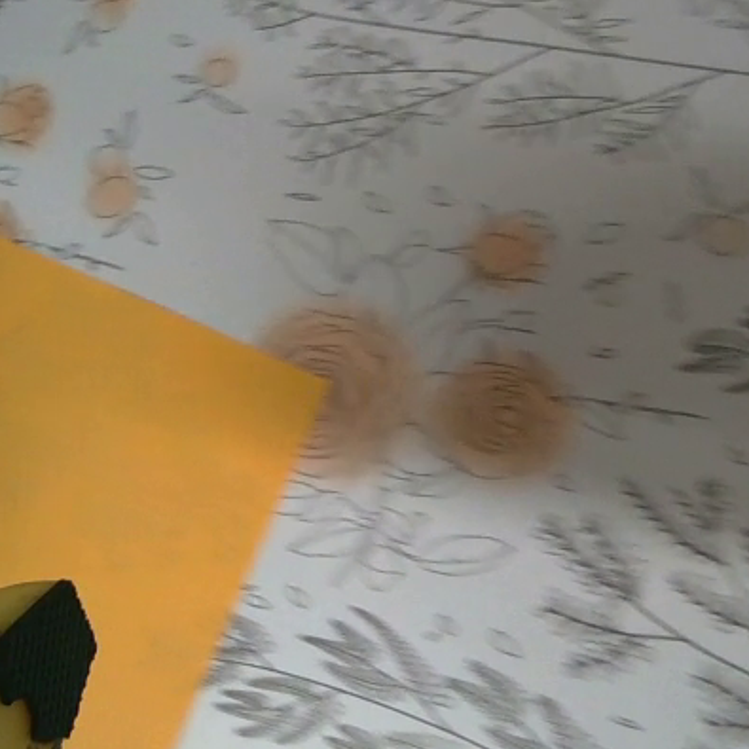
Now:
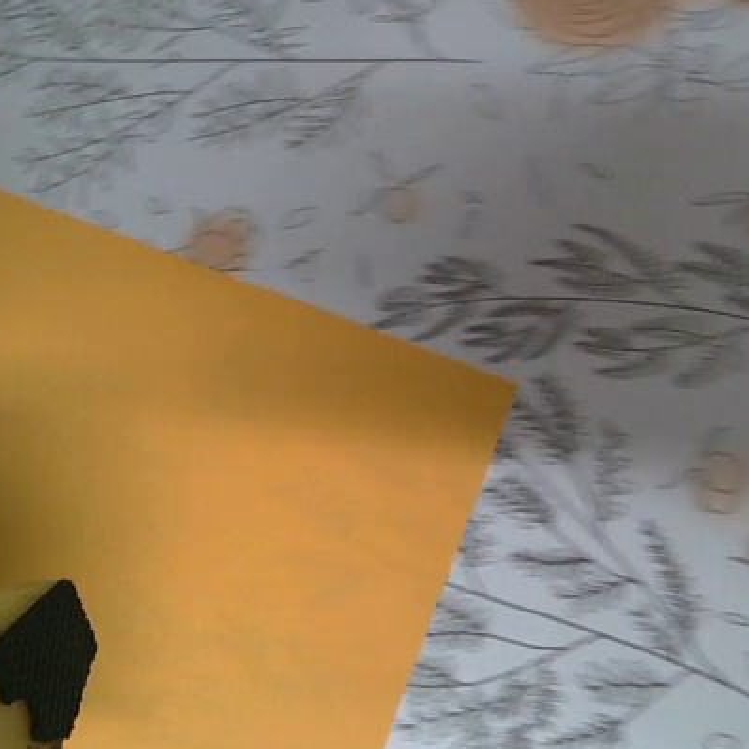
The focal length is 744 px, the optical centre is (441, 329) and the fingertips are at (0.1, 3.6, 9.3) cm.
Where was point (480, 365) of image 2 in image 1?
out of view
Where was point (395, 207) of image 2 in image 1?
[719, 238]
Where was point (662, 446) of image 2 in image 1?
out of view
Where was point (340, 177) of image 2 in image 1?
[657, 194]
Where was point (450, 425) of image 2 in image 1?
out of view
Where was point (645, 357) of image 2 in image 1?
out of view
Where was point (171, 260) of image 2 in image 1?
[450, 259]
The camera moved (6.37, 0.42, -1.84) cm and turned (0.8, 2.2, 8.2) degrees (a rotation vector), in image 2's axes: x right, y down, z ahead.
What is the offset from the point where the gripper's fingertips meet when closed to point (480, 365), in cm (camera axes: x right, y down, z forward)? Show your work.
Match in image 1: out of view, so can't triangulate
Depth ≈ 17.7 cm
Right of the camera = (x - centre x) × depth / focal length = (480 - 441) × 17.7 / 744 = 0.9 cm
Down from the camera = (y - centre y) × depth / focal length = (365 - 329) × 17.7 / 744 = 0.9 cm
Offset = (right, down, depth) - fingertips = (0.9, 0.9, 17.7) - (0.1, 3.6, 9.3) = (0.8, -2.7, 8.4) cm
Is that point where the fingertips would close? no
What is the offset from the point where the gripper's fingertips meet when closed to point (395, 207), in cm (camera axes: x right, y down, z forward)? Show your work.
Match in image 1: (719, 238)
Lens distortion: small
Corrected for the turn = (719, 238) rotated by (-0.8, -2.2, -8.2) degrees = (672, 214)
Shift in x = 672 - 395 = 277 px
Pixels from centre = 672 - 441 = 231 px
Depth = (focal length × move right - pixels from centre × move ahead) / shift = (744 × 6.37 - 231 × (-1.84)) / 277 = (4739.28 - (-425.04)) / 277 = 5164.32 / 277 = 18.6 cm
Right of the camera = (x - centre x) × depth / focal length = (395 - 441) × 18.6 / 744 = -1.2 cm
Down from the camera = (y - centre y) × depth / focal length = (207 - 329) × 18.6 / 744 = -3.1 cm
Offset = (right, down, depth) - fingertips = (-1.2, -3.1, 18.6) - (0.1, 3.6, 9.3) = (-1.3, -6.7, 9.3) cm
Is that point where the fingertips would close? no
